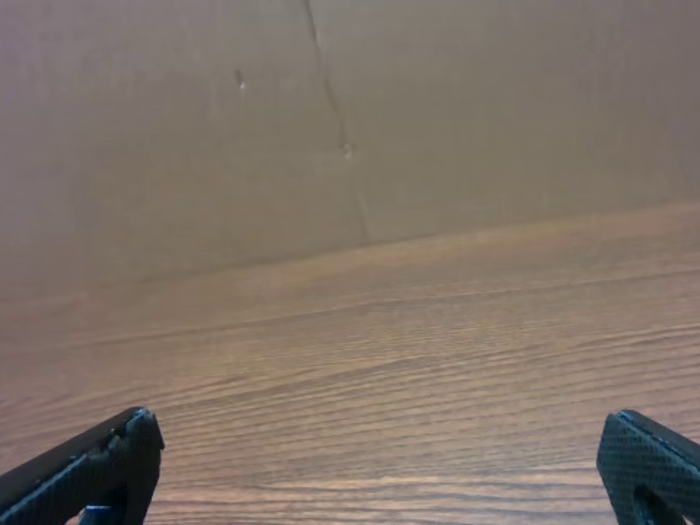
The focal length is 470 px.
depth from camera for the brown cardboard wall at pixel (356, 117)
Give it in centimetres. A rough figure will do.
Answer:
About 57 cm.
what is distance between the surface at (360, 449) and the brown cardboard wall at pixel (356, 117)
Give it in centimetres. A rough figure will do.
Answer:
I get 39 cm.
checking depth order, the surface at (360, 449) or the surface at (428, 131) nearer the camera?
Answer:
That would be the surface at (360, 449).
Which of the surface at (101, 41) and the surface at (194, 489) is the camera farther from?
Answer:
The surface at (101, 41) lies farther out.
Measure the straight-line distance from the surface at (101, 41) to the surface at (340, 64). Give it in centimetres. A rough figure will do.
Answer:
Roughly 28 cm in a straight line.
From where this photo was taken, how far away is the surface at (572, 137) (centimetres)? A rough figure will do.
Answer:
Approximately 54 cm.
